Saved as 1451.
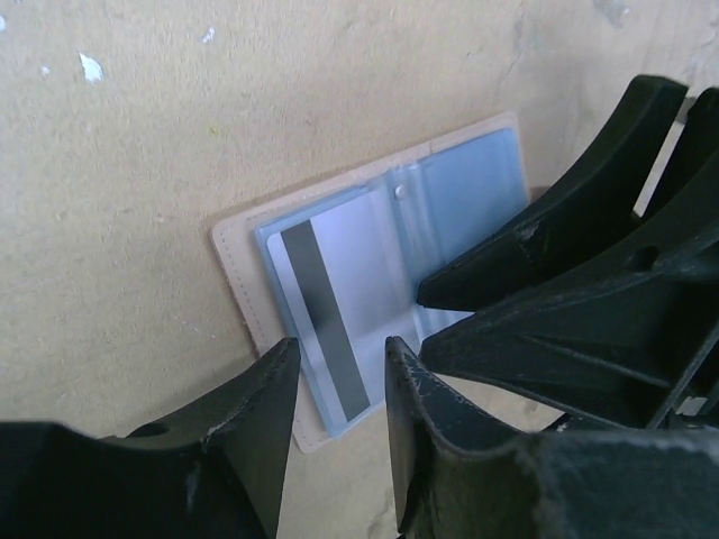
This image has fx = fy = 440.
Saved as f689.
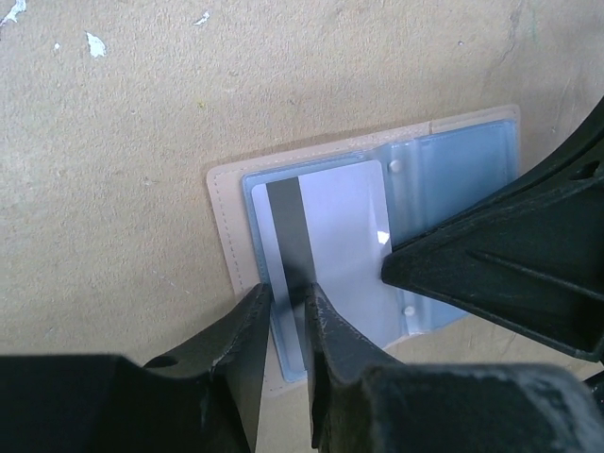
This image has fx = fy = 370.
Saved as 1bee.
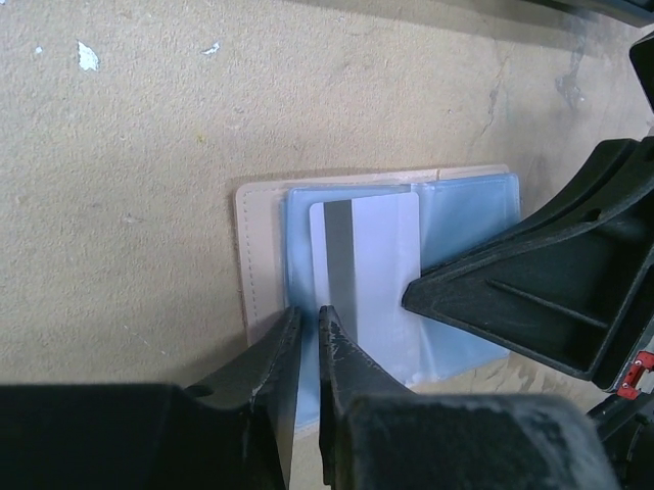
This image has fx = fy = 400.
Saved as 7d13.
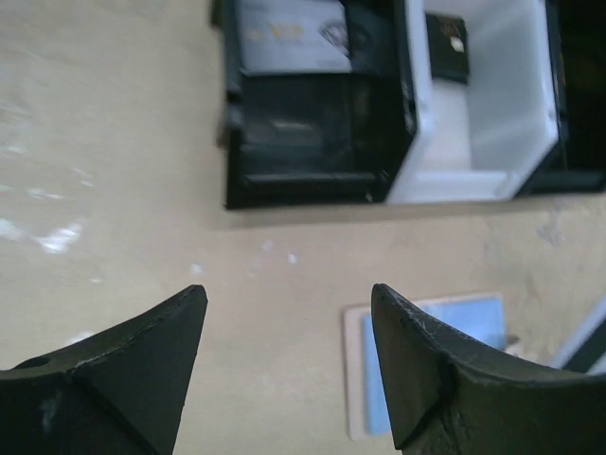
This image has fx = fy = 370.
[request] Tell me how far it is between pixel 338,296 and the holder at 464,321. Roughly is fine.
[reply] Straight line: 0.12 metres.
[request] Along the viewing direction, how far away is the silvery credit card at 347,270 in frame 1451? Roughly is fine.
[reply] Roughly 0.18 metres from the viewpoint.
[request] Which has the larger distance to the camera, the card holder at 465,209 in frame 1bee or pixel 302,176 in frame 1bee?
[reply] I'd go with the card holder at 465,209 in frame 1bee.
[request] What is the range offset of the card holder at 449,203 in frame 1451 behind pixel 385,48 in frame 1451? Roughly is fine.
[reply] It's 0.03 metres farther away.
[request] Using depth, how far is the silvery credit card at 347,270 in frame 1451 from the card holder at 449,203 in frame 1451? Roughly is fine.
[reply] It's about 0.06 metres.
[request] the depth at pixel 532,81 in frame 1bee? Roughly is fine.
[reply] It's roughly 0.23 metres from the lens.
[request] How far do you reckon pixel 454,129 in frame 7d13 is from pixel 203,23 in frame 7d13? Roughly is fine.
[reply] Roughly 0.23 metres in a straight line.
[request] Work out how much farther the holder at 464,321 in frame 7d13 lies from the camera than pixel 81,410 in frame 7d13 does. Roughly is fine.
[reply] Around 0.26 metres, I think.
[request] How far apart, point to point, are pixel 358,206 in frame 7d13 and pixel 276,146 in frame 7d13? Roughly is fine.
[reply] Approximately 0.08 metres.
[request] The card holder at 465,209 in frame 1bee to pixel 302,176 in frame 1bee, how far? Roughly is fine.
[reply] I'd say 0.09 metres.
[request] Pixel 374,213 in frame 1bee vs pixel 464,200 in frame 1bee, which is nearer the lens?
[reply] Should be pixel 374,213 in frame 1bee.
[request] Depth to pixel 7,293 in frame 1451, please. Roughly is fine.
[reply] 0.12 metres, roughly.
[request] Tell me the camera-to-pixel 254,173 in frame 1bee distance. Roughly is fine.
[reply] It's roughly 0.14 metres from the lens.
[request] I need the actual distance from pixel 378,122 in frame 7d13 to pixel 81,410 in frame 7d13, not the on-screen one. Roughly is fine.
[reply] Somewhere around 0.24 metres.
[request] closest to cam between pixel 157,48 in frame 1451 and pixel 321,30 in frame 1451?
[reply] That's pixel 157,48 in frame 1451.
